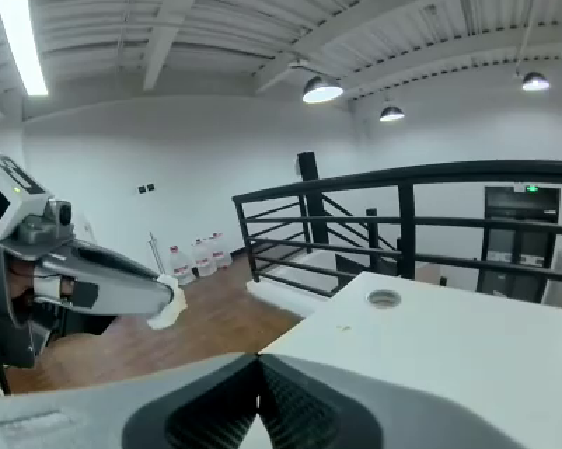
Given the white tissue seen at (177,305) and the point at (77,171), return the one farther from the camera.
The point at (77,171)
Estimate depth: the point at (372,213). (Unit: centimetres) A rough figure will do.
367 centimetres
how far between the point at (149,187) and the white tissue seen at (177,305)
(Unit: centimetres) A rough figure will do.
299 centimetres
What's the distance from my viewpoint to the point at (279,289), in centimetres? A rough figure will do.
189 centimetres
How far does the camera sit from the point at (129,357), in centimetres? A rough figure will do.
137 centimetres
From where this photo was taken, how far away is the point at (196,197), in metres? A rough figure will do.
2.99 metres
